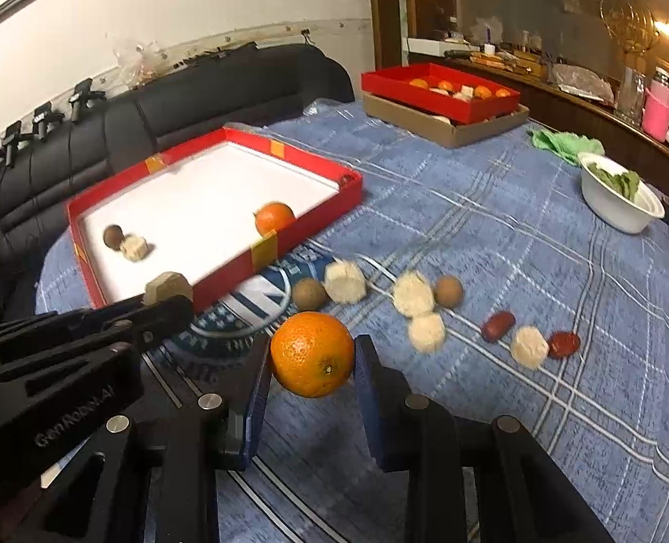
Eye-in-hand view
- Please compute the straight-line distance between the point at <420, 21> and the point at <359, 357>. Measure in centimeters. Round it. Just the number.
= 134
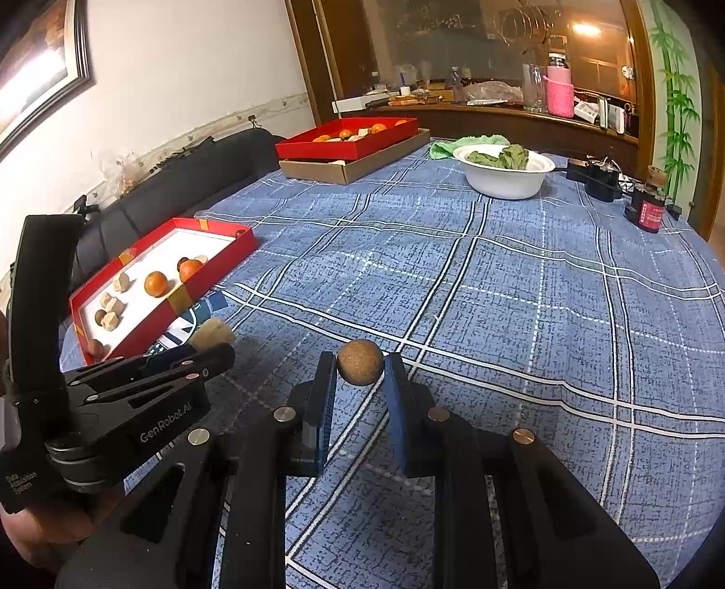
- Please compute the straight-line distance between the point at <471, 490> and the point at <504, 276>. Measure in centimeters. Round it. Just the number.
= 21
